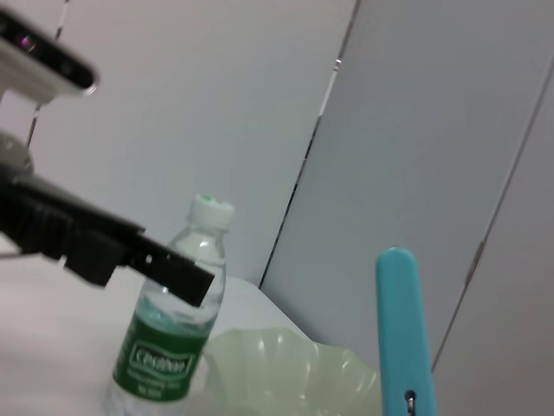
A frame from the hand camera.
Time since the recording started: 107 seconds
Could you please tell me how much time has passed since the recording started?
107 seconds have passed since the recording started.
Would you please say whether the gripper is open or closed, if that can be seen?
Can't tell for certain
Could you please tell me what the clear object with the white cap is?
It is a plastic water bottle.
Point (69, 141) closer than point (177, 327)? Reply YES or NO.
NO
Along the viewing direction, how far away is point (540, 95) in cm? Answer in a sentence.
Point (540, 95) appears at a camera distance of 51.8 centimetres.
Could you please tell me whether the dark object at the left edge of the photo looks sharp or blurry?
Somewhat blurry
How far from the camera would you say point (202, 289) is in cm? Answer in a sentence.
From the lens, point (202, 289) is about 31.8 centimetres away.
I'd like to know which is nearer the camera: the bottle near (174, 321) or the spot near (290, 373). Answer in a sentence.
Between the spot near (290, 373) and the bottle near (174, 321), the nearer to the camera turns out to be the bottle.
